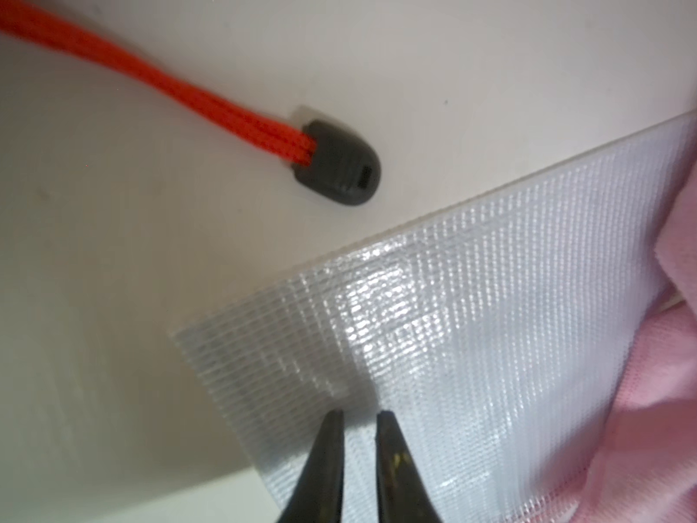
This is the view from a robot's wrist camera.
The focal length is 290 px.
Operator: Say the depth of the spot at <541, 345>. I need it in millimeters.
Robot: 114 mm
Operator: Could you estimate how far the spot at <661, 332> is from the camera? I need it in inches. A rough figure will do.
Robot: 5 in
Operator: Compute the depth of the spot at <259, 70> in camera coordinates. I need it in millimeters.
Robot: 61 mm
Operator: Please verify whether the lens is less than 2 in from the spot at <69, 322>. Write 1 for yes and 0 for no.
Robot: 0
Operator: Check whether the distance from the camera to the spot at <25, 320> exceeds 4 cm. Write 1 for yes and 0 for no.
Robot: 1
